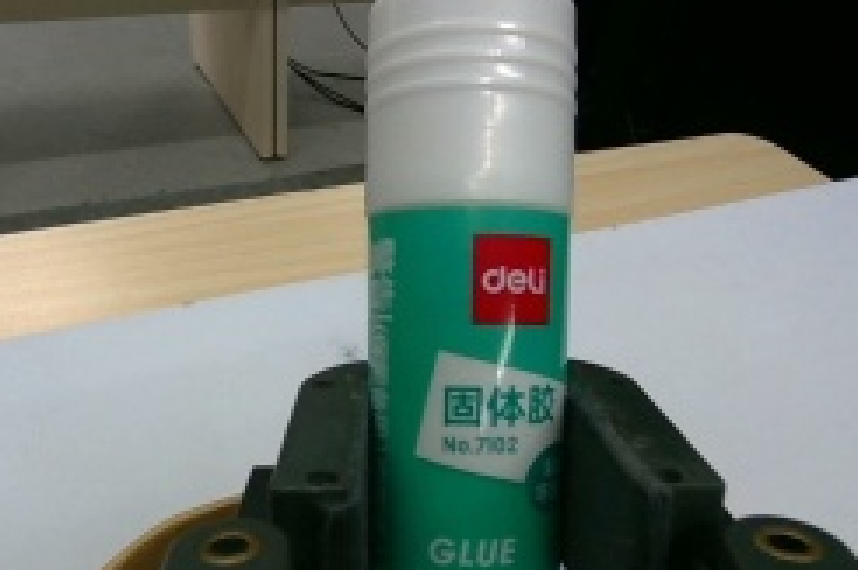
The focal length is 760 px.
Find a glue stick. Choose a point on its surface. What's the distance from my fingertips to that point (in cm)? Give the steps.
Where the fingertips would meet: pixel (467, 414), depth: about 11.2 cm
Glue stick: pixel (467, 194), depth: about 7.2 cm
Forward = object depth - fingertip depth = 7.2 - 11.2 = -4.0 cm
Right of the fingertips: about -0.4 cm
Down from the fingertips: about -2.3 cm
Distance = sqrt(forward^2 + right^2 + down^2) = sqrt((-4.0)^2 + (-0.4)^2 + (-2.3)^2) = 4.6 cm
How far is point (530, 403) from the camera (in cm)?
7.6
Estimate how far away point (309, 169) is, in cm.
166.3
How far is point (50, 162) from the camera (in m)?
1.584
